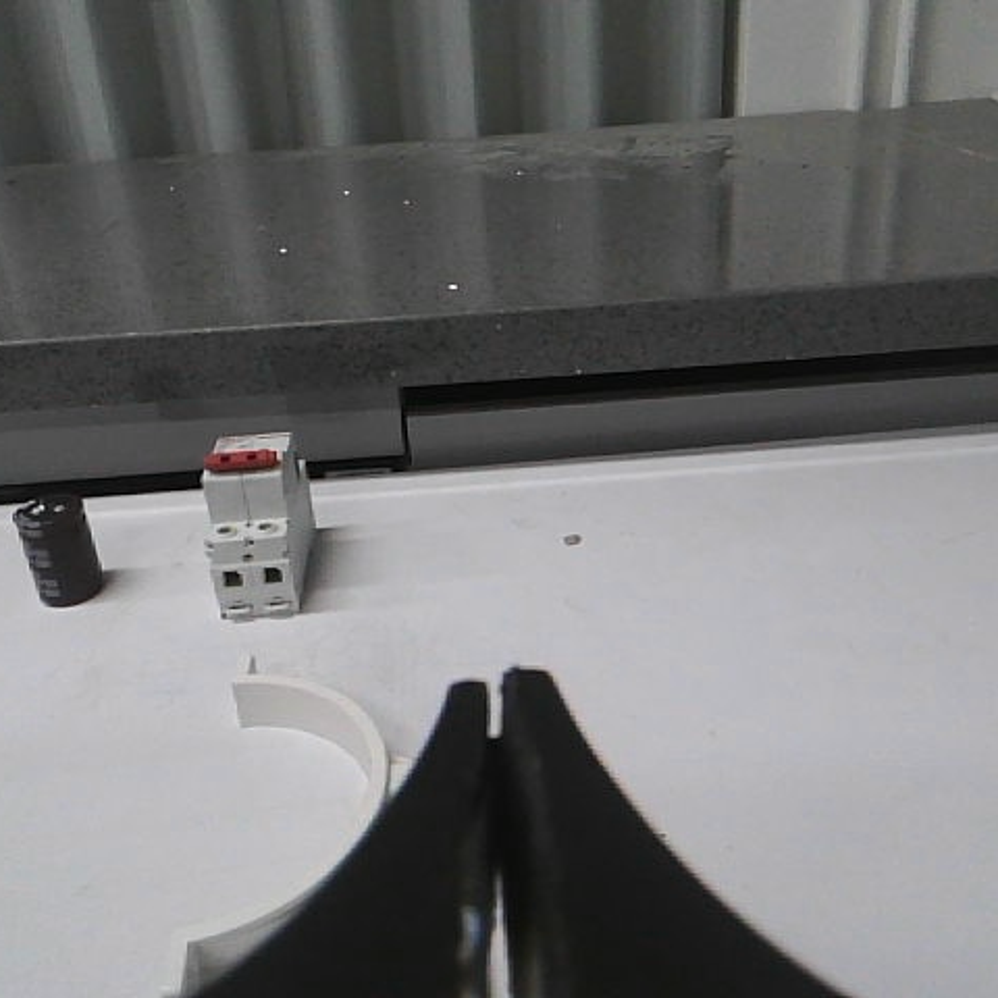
estimated depth of the capacitor (centimeters): 47.2
the capacitor estimated length (centimeters): 5.2
